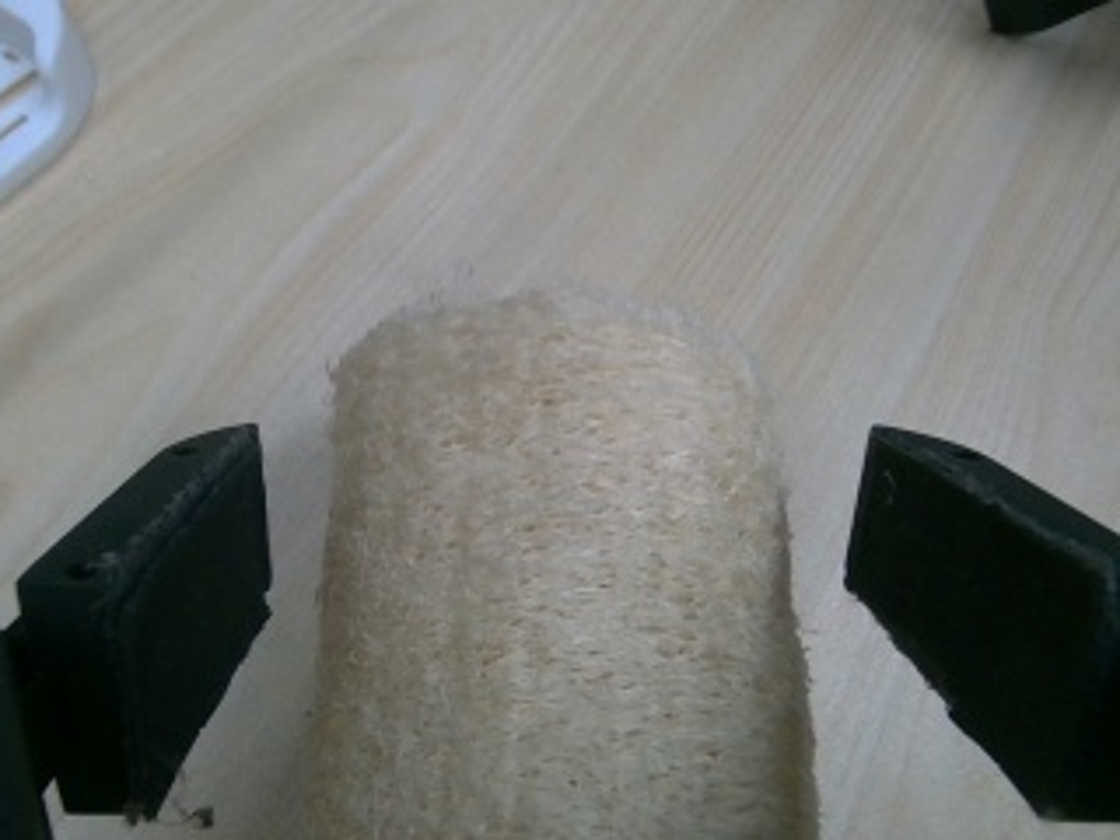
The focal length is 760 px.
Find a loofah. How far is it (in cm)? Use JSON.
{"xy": [561, 673], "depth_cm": 7.4}
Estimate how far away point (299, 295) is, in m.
0.157
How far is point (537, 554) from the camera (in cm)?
7.9
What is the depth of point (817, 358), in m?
0.158
